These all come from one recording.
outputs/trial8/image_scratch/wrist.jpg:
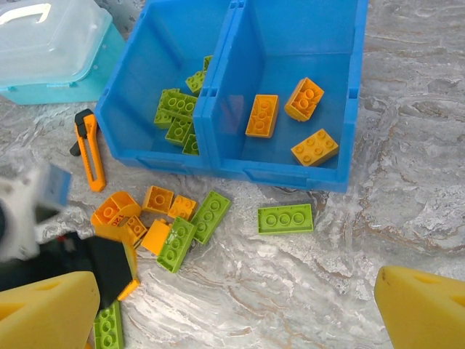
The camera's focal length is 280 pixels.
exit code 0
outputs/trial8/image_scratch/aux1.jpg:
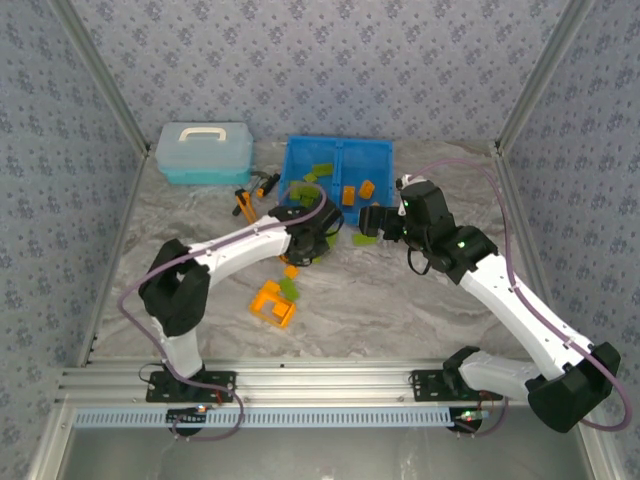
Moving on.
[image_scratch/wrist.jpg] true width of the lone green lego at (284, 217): 3 centimeters
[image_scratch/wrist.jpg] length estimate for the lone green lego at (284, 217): 6 centimeters
